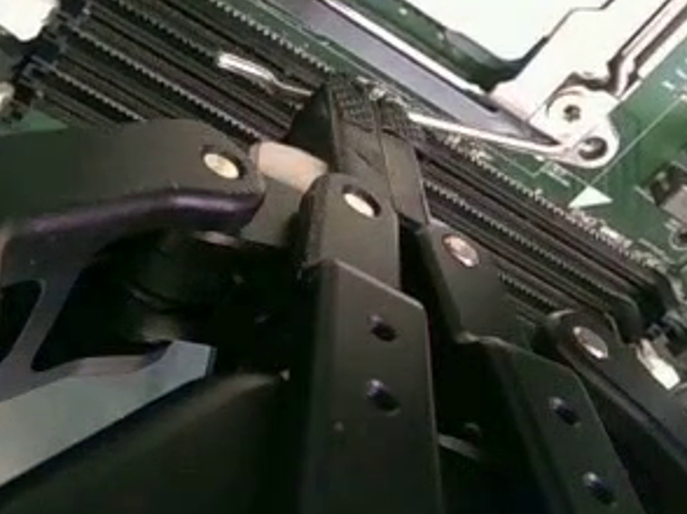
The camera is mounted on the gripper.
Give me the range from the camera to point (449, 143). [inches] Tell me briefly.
Approximately 7.3 in.
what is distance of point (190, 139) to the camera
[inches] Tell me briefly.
Roughly 4.3 in from the viewpoint.
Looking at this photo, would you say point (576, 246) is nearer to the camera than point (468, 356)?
no
